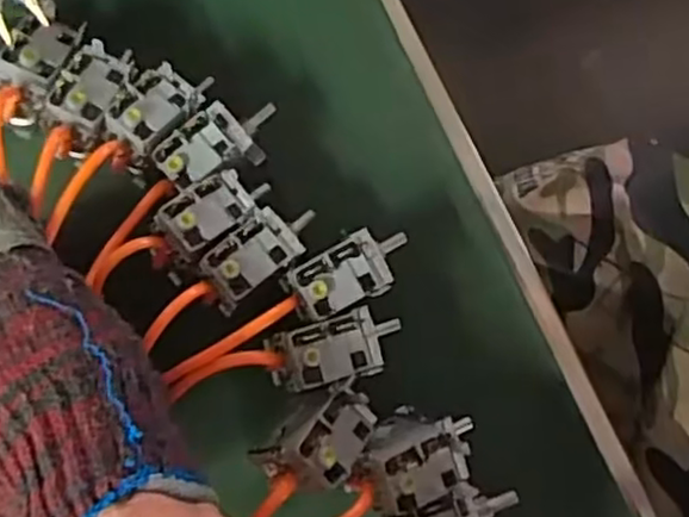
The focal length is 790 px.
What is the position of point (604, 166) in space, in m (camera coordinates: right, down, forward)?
(0.157, -0.056, 0.469)

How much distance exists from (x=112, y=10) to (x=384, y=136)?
0.471 feet

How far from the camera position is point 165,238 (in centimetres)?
32.9

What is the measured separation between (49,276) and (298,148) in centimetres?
13.5

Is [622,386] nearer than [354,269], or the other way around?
[354,269]

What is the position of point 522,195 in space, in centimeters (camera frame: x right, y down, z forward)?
(10.9, -3.9, 47.6)

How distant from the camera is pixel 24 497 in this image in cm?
26.2

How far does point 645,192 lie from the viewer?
440 millimetres

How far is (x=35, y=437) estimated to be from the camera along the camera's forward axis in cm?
26.2

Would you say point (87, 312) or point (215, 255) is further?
point (215, 255)

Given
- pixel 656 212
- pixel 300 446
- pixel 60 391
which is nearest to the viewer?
pixel 60 391

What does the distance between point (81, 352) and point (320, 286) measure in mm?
92

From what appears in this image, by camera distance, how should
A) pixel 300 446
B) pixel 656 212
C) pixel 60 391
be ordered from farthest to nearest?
pixel 656 212
pixel 300 446
pixel 60 391

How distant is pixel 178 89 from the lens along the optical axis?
334 mm

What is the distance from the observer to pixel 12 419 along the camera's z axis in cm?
26.6

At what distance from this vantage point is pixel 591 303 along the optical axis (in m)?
0.432

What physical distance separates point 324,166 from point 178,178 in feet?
0.244

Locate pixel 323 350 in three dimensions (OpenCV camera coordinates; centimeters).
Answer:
(-0.8, 3.5, 31.4)

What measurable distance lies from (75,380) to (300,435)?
88 millimetres

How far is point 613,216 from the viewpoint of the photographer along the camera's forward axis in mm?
437

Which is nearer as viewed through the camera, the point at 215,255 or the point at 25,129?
the point at 215,255

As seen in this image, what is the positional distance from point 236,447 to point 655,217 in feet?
0.842

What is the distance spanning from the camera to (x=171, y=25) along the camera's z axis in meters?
0.371
